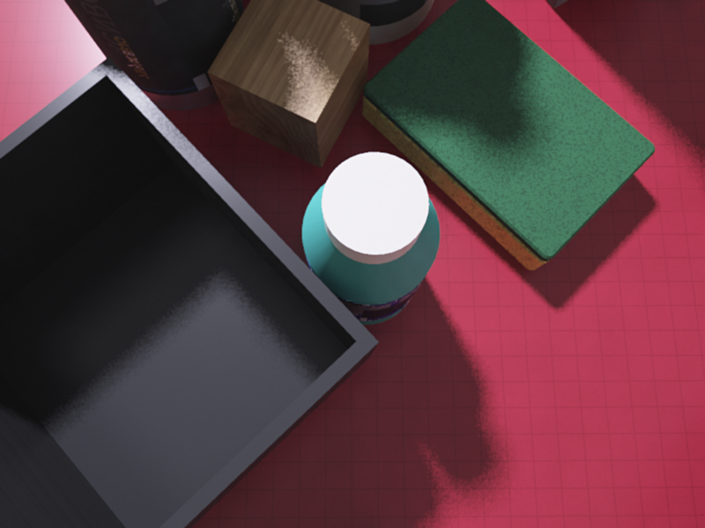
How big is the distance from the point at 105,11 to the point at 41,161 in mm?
58

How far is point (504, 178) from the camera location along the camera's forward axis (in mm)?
252

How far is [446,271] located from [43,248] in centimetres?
17.4

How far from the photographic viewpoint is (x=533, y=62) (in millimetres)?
263

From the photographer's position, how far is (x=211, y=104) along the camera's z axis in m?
0.286

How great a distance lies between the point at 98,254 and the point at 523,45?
8.34 inches

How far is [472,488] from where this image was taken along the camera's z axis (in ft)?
0.821

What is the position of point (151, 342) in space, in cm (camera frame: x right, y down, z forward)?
(-8.8, 3.4, 25.9)

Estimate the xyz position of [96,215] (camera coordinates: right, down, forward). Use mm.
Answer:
(-113, -22, 263)

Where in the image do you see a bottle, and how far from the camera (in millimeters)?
[372,235], 166 millimeters

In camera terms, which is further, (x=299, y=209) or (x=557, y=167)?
(x=299, y=209)

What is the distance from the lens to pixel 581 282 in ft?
0.883

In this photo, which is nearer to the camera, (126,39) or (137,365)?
(126,39)

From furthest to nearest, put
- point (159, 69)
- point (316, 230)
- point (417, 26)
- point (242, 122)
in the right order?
point (417, 26) → point (242, 122) → point (159, 69) → point (316, 230)

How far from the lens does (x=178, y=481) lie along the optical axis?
9.74 inches

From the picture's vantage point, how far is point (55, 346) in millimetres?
259

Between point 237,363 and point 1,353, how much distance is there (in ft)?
0.336

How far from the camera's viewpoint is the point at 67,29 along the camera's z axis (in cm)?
29.5
